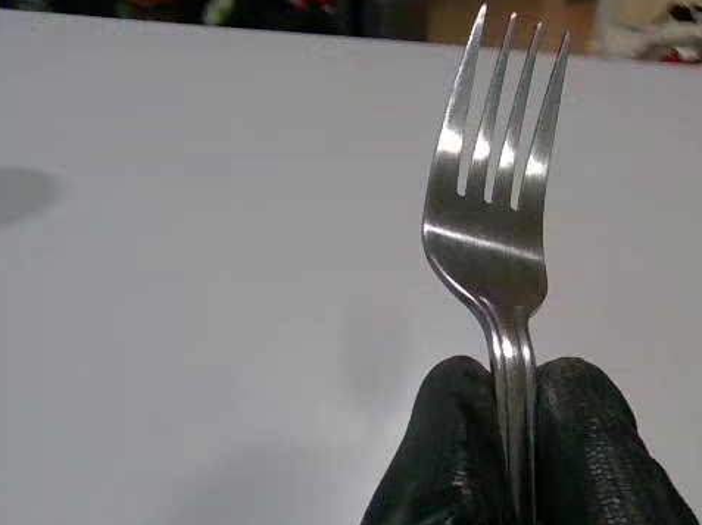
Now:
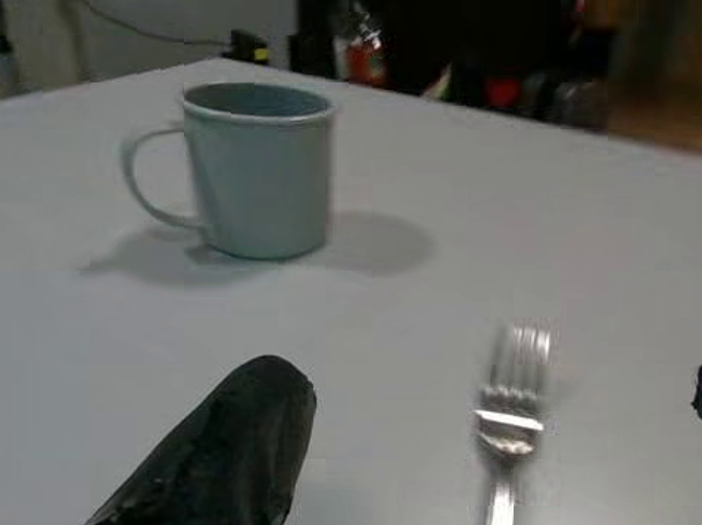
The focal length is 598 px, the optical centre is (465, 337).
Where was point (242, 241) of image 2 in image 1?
out of view
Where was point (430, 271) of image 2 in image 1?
[25, 228]
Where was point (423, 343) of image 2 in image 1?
out of view
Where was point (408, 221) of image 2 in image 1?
[26, 175]
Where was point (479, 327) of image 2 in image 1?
[47, 281]
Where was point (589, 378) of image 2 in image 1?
[145, 312]
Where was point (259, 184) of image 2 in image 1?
out of view
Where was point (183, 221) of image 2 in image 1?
out of view
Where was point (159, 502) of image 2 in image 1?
on the gripper
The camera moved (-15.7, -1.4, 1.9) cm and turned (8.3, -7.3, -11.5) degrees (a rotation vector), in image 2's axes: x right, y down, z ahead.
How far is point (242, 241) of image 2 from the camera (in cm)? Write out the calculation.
Same point in image 1: out of view, so can't triangulate
Depth by eye ≈ 30.9 cm
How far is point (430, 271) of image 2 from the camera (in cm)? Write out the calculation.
Same point in image 1: (25, 228)
Lens distortion: small
Corrected for the turn = (25, 228) rotated by (-8.3, 7.3, 11.5) degrees = (160, 251)
Disparity in x = 160 − 430 = -270 px
Pixels from centre = 160 − 465 = -305 px
Depth = (focal length × move right − pixels from centre × move ahead) / disparity = (598 × (-15.7) − (-305) × 1.9) / (-270) = (-9388.6 − (-579.5)) / (-270) = -8809.1 / (-270) = 32.6 cm
